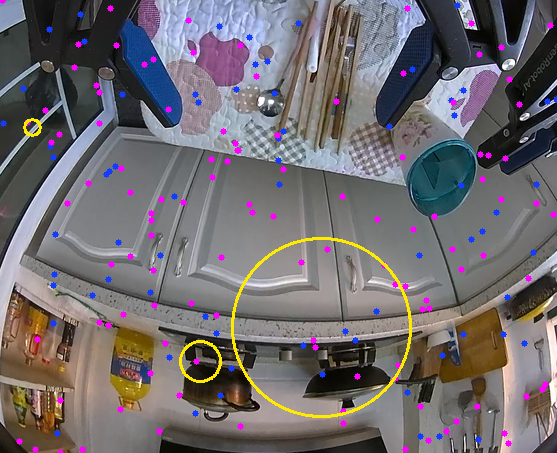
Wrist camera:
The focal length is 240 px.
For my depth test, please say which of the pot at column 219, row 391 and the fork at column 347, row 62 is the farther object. the pot
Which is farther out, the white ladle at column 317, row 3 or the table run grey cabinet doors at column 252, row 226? the table run grey cabinet doors
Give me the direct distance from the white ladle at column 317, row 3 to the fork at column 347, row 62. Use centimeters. 9.7 centimetres
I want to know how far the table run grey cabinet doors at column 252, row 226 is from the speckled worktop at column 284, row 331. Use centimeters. 30.0 centimetres
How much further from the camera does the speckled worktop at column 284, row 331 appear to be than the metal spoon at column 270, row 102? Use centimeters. 18.3 centimetres
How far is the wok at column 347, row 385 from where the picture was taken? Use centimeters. 64.6 centimetres
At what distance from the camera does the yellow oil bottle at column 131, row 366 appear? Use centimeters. 68.3 centimetres
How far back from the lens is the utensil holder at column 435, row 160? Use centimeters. 29.0 centimetres
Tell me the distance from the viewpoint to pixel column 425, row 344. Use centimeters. 83.5 centimetres
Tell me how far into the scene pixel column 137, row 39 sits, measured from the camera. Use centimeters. 5.4 centimetres
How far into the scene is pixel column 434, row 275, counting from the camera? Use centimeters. 68.9 centimetres
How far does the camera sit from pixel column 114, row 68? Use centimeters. 5.5 centimetres
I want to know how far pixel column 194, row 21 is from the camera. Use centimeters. 21.4 centimetres
